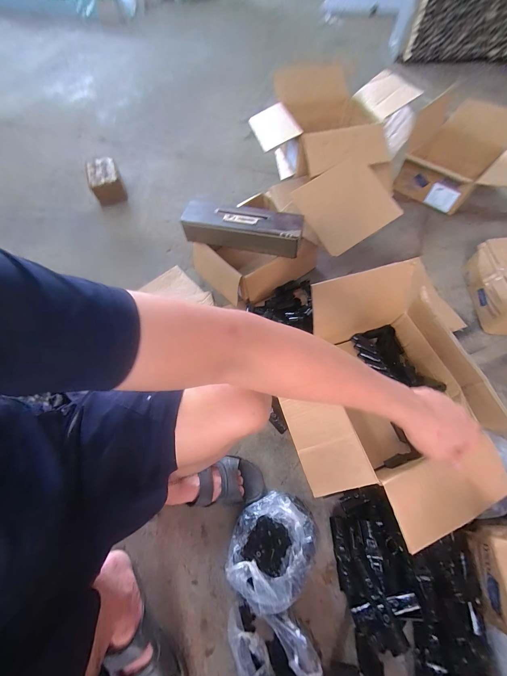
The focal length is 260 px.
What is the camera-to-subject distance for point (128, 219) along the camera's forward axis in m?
1.337

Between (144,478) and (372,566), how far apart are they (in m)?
0.519

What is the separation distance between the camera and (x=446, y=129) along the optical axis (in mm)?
1187

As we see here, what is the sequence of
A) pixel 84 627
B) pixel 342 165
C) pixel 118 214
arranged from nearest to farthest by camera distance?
pixel 84 627 < pixel 342 165 < pixel 118 214

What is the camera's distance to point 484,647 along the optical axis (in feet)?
1.588

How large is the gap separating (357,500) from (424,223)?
1.094m

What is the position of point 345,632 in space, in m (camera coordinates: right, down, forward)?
(0.186, 0.597, 0.523)

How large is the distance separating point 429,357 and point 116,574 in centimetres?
86.5

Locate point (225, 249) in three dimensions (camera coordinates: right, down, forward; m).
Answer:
(-0.100, -0.310, 0.909)

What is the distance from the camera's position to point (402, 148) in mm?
1074

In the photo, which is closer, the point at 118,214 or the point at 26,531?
the point at 26,531

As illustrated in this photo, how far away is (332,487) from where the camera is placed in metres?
0.522

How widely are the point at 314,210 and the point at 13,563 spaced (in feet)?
3.454

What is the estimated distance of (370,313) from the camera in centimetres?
63.1

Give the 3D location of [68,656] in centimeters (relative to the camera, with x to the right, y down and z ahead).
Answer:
(-25.2, 43.4, 35.2)

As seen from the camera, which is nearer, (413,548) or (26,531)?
(26,531)

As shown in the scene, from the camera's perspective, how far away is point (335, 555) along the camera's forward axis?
1.856 ft

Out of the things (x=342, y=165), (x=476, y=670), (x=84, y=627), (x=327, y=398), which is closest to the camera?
(x=327, y=398)

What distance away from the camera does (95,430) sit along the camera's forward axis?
0.378m

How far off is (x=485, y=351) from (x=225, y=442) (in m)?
0.883

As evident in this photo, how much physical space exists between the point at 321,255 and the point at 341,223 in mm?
130

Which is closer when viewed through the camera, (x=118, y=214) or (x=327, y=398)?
(x=327, y=398)

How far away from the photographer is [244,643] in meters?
0.505
